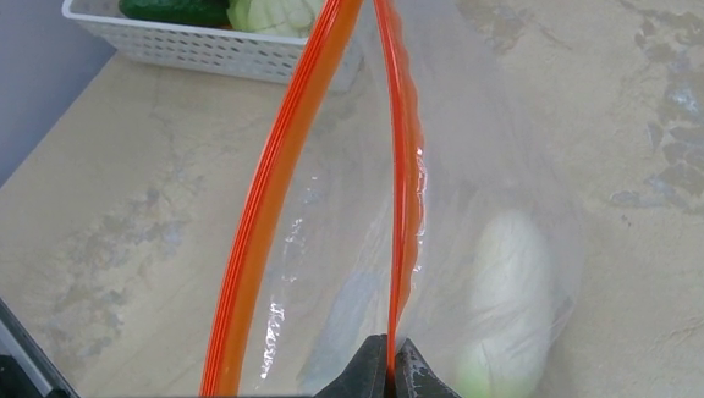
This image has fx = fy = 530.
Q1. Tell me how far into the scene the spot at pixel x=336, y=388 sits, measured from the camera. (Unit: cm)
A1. 9.7 cm.

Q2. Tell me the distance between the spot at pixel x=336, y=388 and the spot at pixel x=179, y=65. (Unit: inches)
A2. 20.4 in.

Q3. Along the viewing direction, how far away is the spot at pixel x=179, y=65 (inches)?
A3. 21.9 in.

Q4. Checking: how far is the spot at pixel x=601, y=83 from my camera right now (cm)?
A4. 39.5 cm.

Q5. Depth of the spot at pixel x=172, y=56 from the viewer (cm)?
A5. 53.7 cm.

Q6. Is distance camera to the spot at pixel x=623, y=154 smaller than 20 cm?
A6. No.

